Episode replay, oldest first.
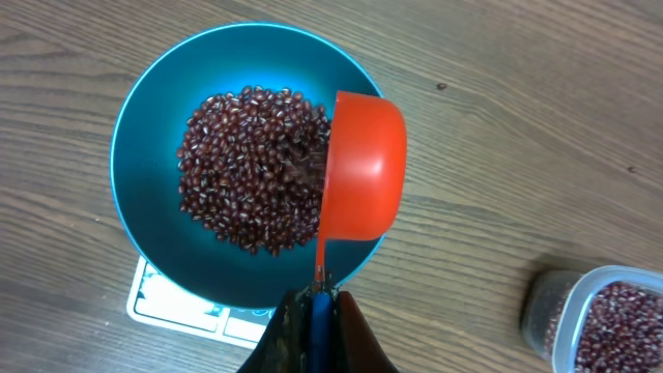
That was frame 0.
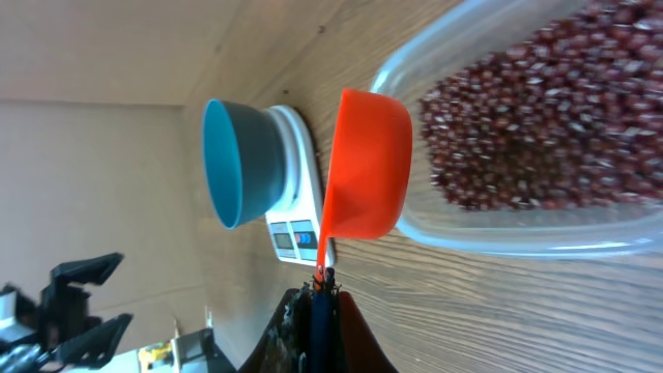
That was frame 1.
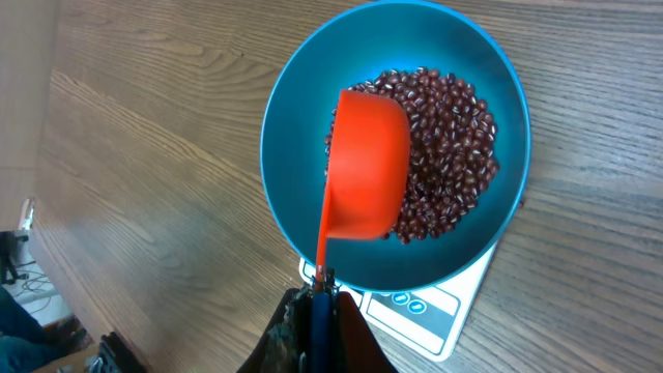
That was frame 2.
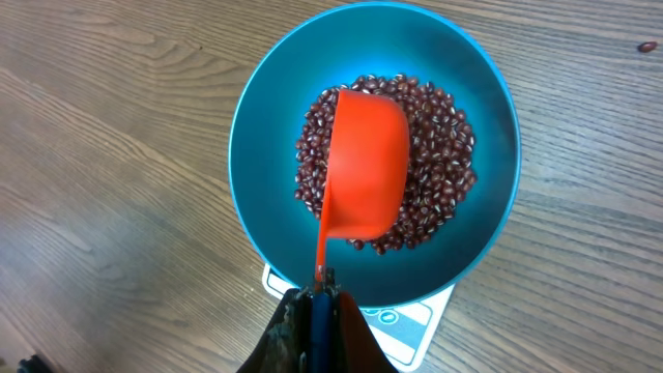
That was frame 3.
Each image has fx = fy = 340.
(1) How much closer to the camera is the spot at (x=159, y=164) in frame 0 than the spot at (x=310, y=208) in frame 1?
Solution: 18.8 centimeters.
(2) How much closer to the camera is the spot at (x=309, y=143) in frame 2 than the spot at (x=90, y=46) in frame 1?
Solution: 39.0 centimeters.
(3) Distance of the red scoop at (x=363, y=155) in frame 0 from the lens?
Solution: About 11.6 centimeters.
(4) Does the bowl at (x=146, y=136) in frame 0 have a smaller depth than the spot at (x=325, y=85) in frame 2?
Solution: Yes.
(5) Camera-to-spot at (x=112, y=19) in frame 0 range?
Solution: About 27.4 centimeters.
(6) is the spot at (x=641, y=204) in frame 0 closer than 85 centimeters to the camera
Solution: Yes.
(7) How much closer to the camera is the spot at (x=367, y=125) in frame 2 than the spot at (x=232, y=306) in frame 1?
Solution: 75.6 centimeters.
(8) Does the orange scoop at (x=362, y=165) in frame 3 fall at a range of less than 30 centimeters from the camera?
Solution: Yes.
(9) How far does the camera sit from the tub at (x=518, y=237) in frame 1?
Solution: About 14.5 centimeters.
